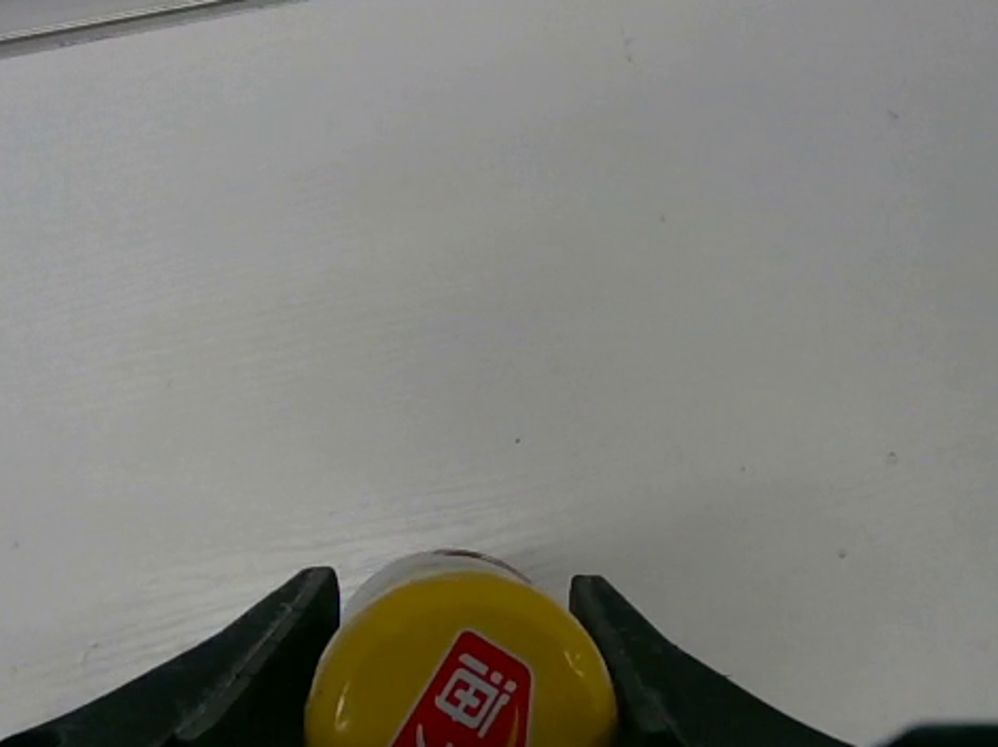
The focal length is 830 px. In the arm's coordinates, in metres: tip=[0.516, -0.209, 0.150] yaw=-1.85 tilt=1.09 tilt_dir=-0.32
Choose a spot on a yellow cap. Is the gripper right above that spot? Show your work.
Yellow cap: pixel (459, 722)
Where the gripper would land: (455, 592)
Offset right in the picture ≈ -0.001 m
Offset up in the picture ≈ -0.020 m
Picture right, in the arm's axes = (cos(yaw), sin(yaw)) = (cos(-1.85), sin(-1.85)) = (-0.276, -0.961)
Picture up, in the arm's axes = (-sin(yaw), cos(yaw)) = (0.961, -0.276)
Move = offset right × picture right + offset up × picture up = -0.001 × (-0.276, -0.961) + (-0.020) × (0.961, -0.276) = (-0.019, 0.006) m
New position = tip + move = (0.516, -0.209) + (-0.019, 0.006) = (0.497, -0.203) m
Distance to move = √((-0.019)² + 0.006²) = 0.01992 m
Lined up (within 0.02 m)? 0.01992 < 0.02, so yes
